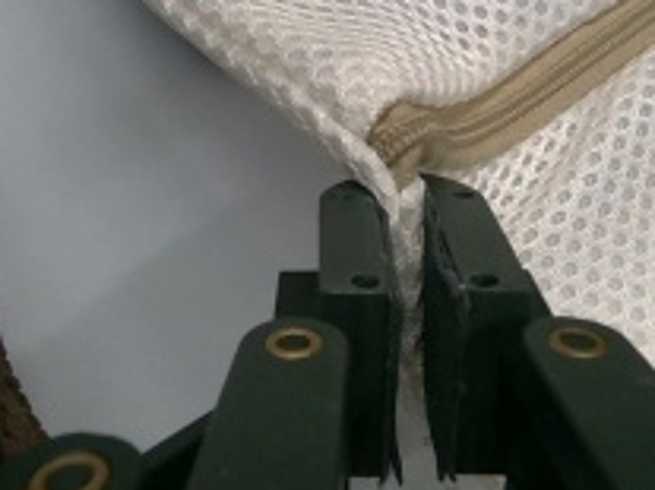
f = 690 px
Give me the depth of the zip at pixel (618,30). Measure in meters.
approx. 0.128 meters

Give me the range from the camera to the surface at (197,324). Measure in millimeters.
approx. 131 millimeters

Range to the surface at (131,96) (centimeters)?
approx. 15.5 centimeters

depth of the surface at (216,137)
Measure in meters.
approx. 0.152 meters

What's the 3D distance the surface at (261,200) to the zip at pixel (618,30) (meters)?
approx. 0.078 meters

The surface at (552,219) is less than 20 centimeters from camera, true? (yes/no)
yes

